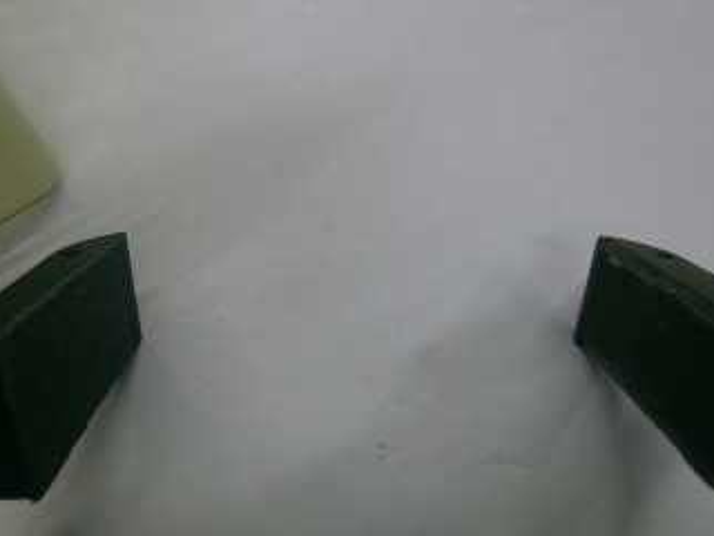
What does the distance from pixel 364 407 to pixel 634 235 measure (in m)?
0.075

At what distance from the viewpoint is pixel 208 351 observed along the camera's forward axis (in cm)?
9.6

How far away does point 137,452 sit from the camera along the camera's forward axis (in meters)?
0.087

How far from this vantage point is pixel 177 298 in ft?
0.329

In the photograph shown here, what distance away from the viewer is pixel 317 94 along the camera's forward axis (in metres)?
0.126

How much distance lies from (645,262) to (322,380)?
0.194ft

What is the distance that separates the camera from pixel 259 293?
10.2 centimetres

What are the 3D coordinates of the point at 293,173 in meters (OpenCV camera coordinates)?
(-0.015, -0.023, 0.116)

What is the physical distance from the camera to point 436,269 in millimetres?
107

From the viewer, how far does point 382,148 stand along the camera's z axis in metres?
0.120

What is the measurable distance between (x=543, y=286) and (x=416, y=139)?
47 mm

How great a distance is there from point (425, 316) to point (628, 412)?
0.141 feet

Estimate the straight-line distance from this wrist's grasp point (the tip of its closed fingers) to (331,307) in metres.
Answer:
0.015

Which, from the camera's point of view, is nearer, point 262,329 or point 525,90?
point 262,329

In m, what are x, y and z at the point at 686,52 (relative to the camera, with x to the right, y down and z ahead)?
(0.094, -0.062, 0.143)

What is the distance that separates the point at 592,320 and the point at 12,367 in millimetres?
90

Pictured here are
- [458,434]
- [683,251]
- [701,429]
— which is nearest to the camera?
[701,429]

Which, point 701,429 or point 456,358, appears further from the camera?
point 456,358

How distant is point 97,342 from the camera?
0.074 metres

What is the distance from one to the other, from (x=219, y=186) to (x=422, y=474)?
2.99 inches

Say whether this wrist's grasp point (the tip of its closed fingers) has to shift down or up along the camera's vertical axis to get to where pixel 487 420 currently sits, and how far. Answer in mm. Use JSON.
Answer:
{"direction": "down", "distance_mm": 27}

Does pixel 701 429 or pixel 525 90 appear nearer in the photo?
pixel 701 429

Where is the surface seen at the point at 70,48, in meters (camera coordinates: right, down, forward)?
(-0.079, -0.060, 0.128)

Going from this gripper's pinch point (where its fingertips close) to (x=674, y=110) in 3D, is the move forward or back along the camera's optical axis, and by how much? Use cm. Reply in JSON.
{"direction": "forward", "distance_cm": 2.1}

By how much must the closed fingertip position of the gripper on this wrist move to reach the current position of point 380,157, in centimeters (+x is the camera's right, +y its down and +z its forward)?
(0.2, -2.9, 0.7)

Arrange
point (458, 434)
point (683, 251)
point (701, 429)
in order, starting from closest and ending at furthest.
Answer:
1. point (701, 429)
2. point (458, 434)
3. point (683, 251)

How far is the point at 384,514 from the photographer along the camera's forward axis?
8.6 cm
